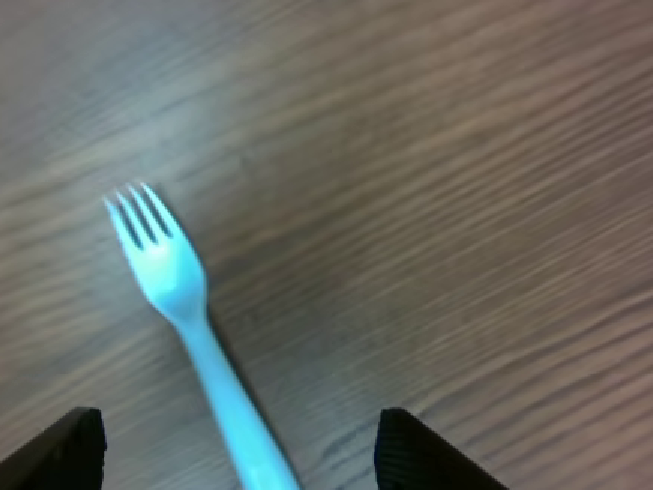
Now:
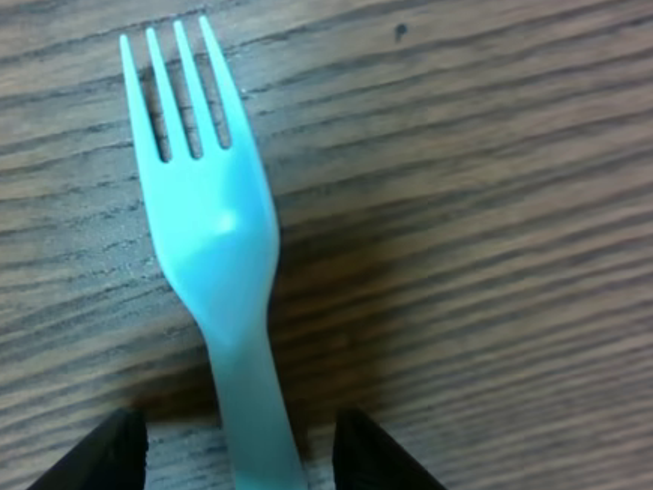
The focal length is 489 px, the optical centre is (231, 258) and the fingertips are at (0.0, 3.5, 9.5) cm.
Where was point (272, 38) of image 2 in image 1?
[182, 178]
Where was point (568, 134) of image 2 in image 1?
[337, 193]
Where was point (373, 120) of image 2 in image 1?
[240, 206]
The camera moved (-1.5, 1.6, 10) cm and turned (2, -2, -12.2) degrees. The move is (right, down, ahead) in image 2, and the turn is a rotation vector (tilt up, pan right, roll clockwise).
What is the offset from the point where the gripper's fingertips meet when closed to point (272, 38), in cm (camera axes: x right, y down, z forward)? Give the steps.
In image 1: (182, 178)
Lens distortion: small
Without the rotation = (182, 178) rotated by (-2, 2, 12.2) degrees = (215, 189)
Disparity in y = 189 − 38 = 151 px
Pixels from centre = 189 − 258 = -69 px
Depth = (focal length × move down − pixels from centre × move ahead) ÷ disparity = (489 × 1.6 − (-69) × 10) ÷ 151 = (782.4 − (-690)) ÷ 151 = 1472.4 ÷ 151 = 9.8 cm
Right of the camera = (x − centre x) × depth ÷ focal length = (272 − 231) × 9.8 ÷ 489 = 0.8 cm
Down from the camera = (y − centre y) × depth ÷ focal length = (38 − 258) × 9.8 ÷ 489 = -4.4 cm
Offset = (right, down, depth) − fingertips = (0.8, -4.4, 9.8) − (0.0, 3.5, 9.5) = (0.8, -7.9, 0.3) cm
Would closing now pinch that exact spot? no
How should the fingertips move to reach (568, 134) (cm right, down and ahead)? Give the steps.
In image 1: (337, 193)
Lens distortion: small
Without the rotation = (337, 193) rotated by (-2, 2, 12.2) degrees = (364, 235)
Disparity in x = 364 − 568 = -204 px
Pixels from centre = 364 − 231 = 133 px
Depth = (focal length × move right − pixels from centre × move ahead) ÷ disparity = (489 × (-1.5) − 133 × 10) ÷ (-204) = (-733.5 − 1330) ÷ (-204) = -2063.5 ÷ (-204) = 10.1 cm
Right of the camera = (x − centre x) × depth ÷ focal length = (568 − 231) × 10.1 ÷ 489 = 7.0 cm
Down from the camera = (y − centre y) × depth ÷ focal length = (134 − 258) × 10.1 ÷ 489 = -2.6 cm
Offset = (right, down, depth) − fingertips = (7.0, -2.6, 10.1) − (0.0, 3.5, 9.5) = (7.0, -6.1, 0.6) cm
Would closing now pinch that exact spot? no
